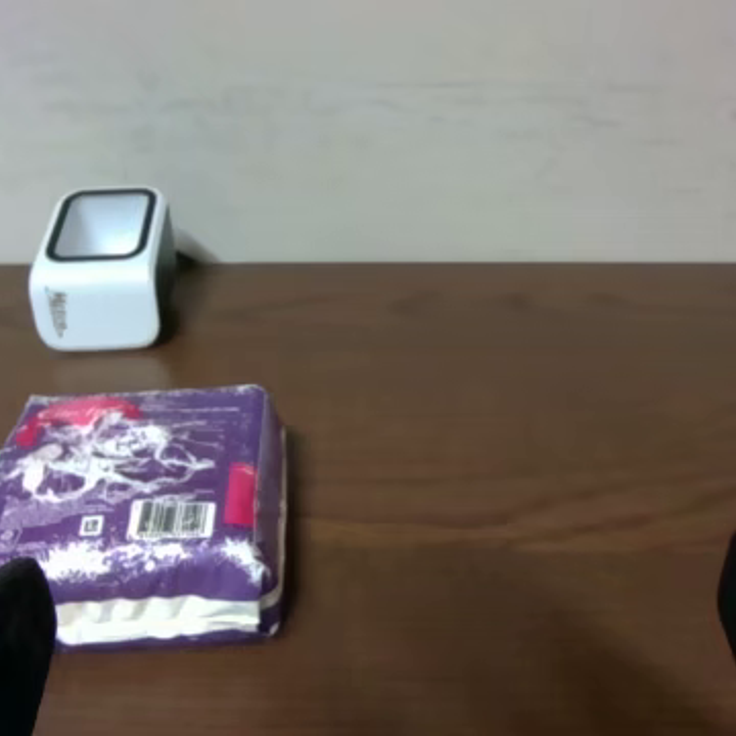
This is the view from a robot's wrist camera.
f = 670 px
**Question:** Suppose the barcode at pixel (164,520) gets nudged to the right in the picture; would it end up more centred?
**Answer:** yes

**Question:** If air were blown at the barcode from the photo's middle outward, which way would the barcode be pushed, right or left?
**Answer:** left

